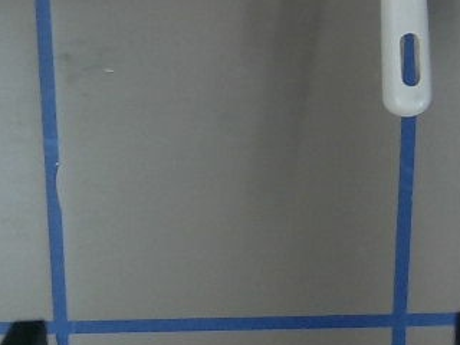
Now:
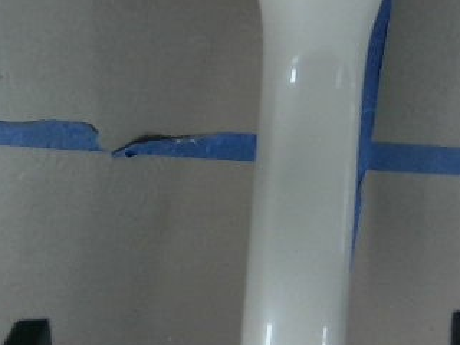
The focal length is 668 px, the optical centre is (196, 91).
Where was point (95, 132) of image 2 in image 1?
out of view
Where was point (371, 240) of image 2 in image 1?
[429, 23]
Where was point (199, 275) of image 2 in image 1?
[338, 54]
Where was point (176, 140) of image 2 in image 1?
out of view
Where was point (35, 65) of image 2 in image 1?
out of view
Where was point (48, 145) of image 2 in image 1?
out of view
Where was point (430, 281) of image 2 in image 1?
out of view
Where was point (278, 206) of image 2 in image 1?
out of view
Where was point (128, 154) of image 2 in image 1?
out of view
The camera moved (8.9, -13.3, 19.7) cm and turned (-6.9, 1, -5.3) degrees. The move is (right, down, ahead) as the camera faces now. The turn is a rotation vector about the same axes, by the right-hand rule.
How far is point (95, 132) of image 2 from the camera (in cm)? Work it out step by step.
Same point in image 1: out of view, so can't triangulate
Depth by eye ≈ 21.9 cm
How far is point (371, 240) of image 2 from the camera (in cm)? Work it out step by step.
Same point in image 1: (429, 23)
Lens distortion: small
With the camera's turn undone = (429, 23) rotated by (6.9, -1, 5.3) degrees = (429, -37)
Parallax in y = -37 − 240 = -277 px
Pixels from centre = -37 − 91 = -128 px
Depth = (focal length × move down − pixels from centre × move ahead) ÷ parallax = (668 × (-13.3) − (-128) × 19.7) ÷ (-277) = (-8884.4 − (-2521.6)) ÷ (-277) = -6362.8 ÷ (-277) = 23.0 cm
